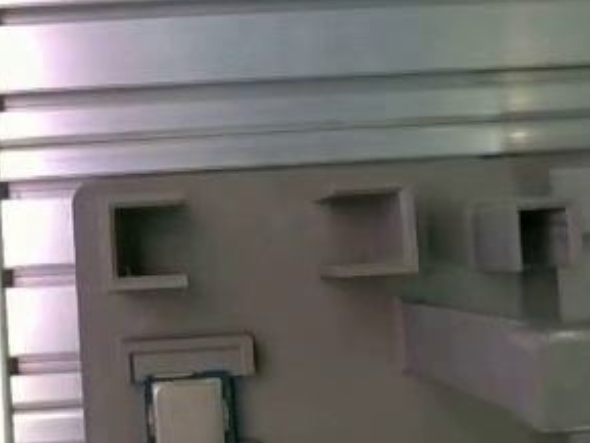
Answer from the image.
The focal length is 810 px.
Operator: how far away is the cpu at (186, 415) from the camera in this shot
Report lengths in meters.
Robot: Maybe 0.345 m.
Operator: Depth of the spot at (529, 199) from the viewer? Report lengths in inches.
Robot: That's 14.4 in.
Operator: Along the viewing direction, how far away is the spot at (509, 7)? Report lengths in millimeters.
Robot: Estimated at 400 mm.
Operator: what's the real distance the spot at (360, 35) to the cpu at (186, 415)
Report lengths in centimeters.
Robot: I get 19.0 cm.
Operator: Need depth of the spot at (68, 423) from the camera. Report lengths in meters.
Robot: Approximately 0.355 m.
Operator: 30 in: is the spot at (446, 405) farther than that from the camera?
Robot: No.
